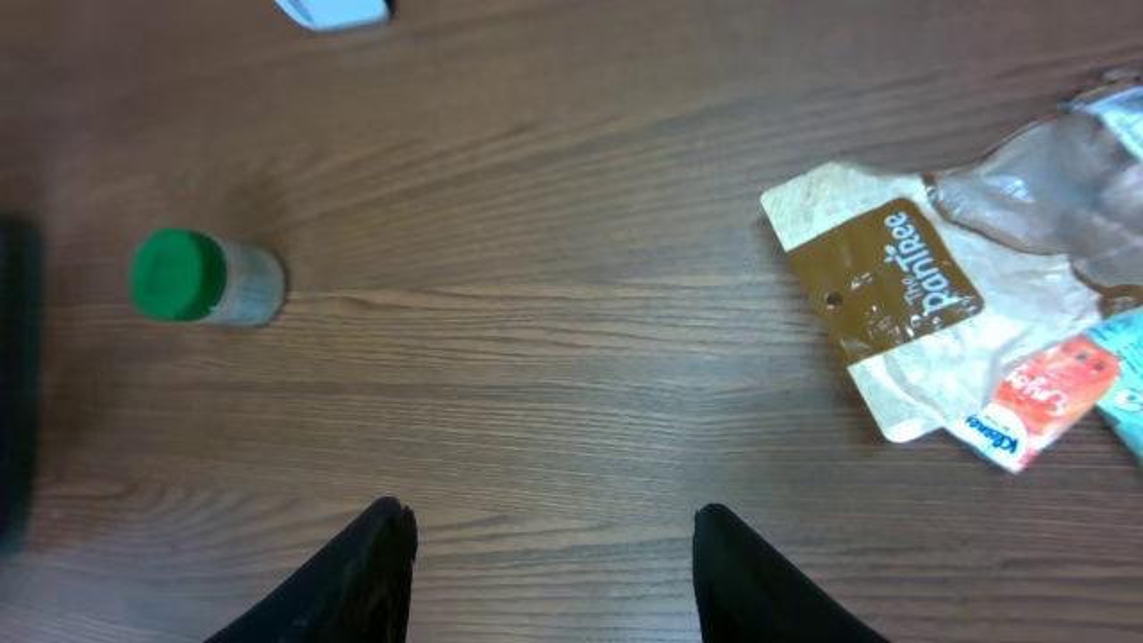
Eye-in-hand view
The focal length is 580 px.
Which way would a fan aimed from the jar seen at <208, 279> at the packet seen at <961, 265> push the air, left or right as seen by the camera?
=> right
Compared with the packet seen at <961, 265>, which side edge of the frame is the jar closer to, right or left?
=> left
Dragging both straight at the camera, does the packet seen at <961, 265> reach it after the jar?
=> no
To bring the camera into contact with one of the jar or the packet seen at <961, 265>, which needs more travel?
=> the jar
